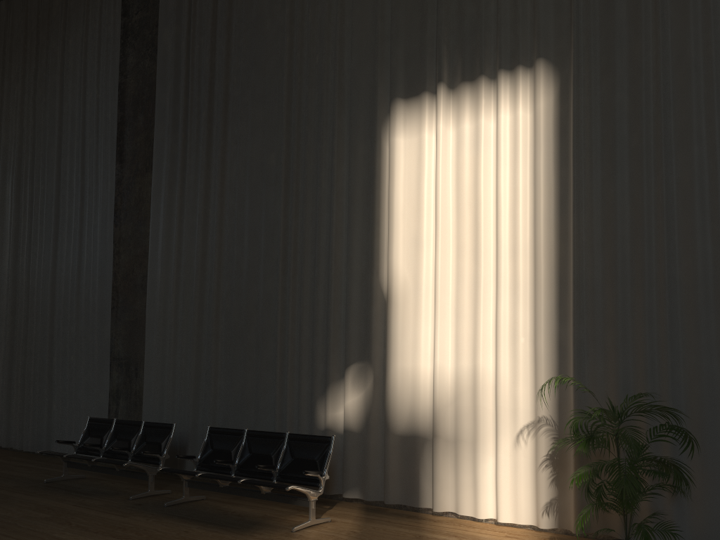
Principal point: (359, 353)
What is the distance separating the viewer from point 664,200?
514 cm

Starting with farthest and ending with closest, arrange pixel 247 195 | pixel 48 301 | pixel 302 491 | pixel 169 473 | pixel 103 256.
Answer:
pixel 48 301 > pixel 103 256 > pixel 169 473 > pixel 247 195 > pixel 302 491

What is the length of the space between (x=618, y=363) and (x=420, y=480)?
7.42 feet

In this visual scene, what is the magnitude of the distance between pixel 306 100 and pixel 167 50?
304 centimetres

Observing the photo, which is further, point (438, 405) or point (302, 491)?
point (438, 405)

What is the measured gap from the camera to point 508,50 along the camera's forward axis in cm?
605

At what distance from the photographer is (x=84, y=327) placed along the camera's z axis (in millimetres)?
9862

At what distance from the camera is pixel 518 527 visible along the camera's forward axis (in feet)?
19.4

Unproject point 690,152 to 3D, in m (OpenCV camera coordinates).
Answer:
(2.72, -1.65, 5.08)

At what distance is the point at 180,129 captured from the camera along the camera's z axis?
877cm

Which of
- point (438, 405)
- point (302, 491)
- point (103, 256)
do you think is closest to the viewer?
point (302, 491)

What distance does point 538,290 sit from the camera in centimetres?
572

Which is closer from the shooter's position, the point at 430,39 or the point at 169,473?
the point at 430,39

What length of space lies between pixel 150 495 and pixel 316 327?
2765mm

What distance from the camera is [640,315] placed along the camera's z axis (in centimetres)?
522

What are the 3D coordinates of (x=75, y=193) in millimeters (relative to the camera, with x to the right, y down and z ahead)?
(-4699, -2653, 10209)

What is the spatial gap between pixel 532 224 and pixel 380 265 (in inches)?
67.6

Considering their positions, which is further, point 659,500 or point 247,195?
point 247,195

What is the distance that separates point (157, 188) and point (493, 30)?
17.1 feet

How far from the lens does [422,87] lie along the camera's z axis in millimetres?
6552

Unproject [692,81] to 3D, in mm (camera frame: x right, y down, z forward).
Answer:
(2746, -2240, 5096)

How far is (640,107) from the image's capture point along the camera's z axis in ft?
17.4

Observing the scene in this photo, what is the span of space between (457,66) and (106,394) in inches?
270
